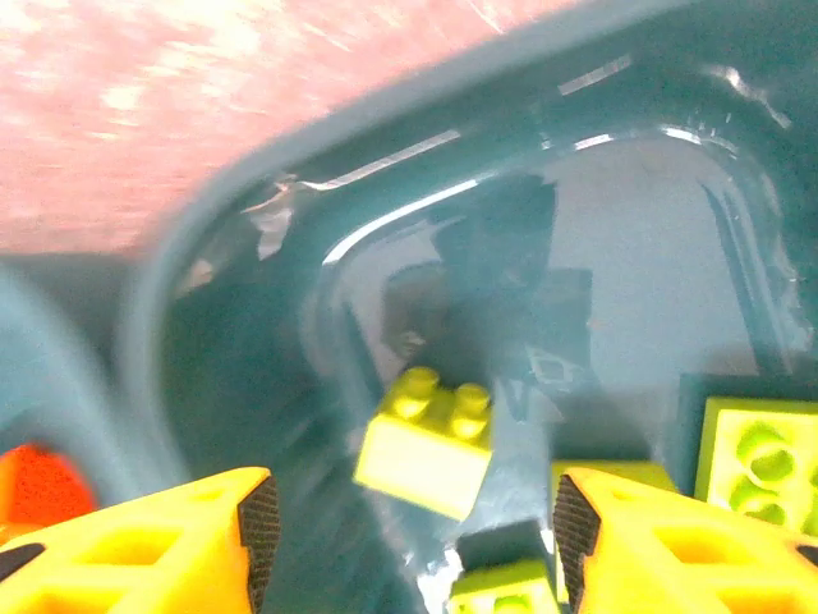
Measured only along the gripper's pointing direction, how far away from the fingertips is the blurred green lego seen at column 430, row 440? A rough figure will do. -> Estimated 3 cm.
